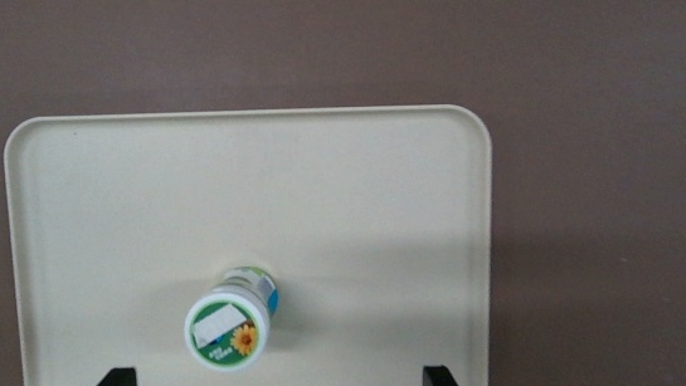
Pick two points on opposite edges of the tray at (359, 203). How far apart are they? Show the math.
Physical size ≈ 37.7 cm
Opposite edges: (15, 272), (487, 272)
Size in the image = 487 - 15 = 472 px
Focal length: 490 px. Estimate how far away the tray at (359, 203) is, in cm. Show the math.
Depth = focal length × physical size / size in the image = 490 × 37.7 / 472 = 39.1 cm
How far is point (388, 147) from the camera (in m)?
0.37
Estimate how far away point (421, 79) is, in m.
0.37
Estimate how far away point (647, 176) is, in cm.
36.9
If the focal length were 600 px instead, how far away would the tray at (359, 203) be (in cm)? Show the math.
Depth = focal length × physical size / size in the image = 600 × 37.7 / 472 = 47.9 cm
